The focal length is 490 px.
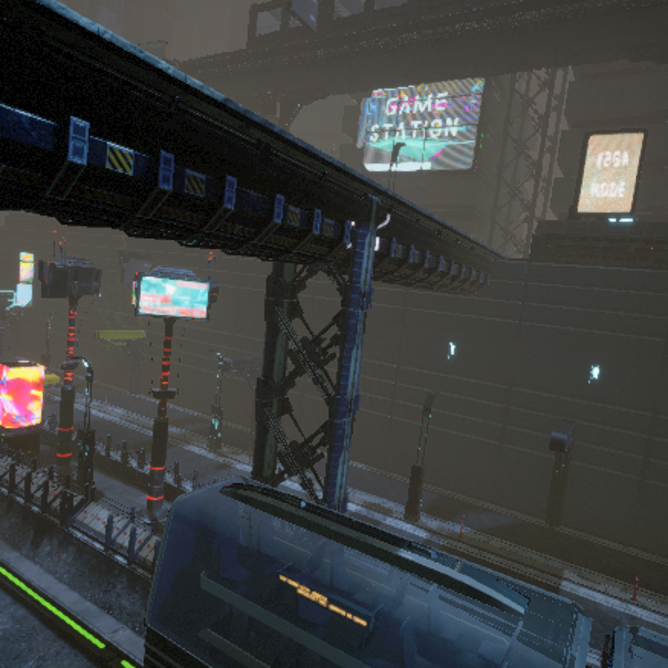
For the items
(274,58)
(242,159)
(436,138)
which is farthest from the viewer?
(436,138)

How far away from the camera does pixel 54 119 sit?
20.7ft

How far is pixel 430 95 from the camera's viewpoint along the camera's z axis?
36.3 meters

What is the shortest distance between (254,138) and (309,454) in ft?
30.0

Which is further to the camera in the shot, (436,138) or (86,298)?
(86,298)

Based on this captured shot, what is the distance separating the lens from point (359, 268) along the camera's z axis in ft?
42.2

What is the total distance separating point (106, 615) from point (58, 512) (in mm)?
5927

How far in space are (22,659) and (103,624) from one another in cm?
202

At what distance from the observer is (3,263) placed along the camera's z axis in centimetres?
4847

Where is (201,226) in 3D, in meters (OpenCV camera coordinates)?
(-2.33, -1.88, 8.72)

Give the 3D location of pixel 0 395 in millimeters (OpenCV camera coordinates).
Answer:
(-22467, 4161, 33554)

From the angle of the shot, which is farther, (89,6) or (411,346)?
(89,6)

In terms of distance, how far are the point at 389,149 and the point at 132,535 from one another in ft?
106

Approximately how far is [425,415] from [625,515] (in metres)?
9.94

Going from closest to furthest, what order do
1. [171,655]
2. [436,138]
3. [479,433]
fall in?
[171,655]
[479,433]
[436,138]

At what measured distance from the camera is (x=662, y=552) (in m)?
20.3

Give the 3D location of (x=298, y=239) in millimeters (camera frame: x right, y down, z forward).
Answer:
(-760, -2087, 10881)

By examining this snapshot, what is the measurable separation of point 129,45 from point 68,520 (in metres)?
16.8

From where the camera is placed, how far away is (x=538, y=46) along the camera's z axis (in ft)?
82.8

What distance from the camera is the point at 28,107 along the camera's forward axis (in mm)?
6187

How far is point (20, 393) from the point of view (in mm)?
34473

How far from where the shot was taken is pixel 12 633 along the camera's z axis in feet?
45.3

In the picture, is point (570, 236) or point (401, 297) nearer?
point (570, 236)
